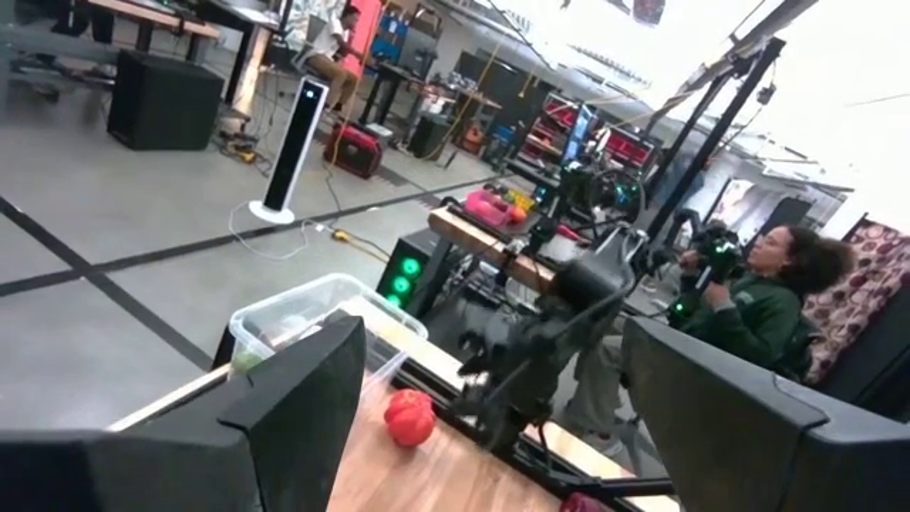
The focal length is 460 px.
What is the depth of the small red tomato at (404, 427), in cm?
68.5
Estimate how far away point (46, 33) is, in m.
2.841
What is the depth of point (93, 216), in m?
2.251
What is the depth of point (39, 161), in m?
2.447
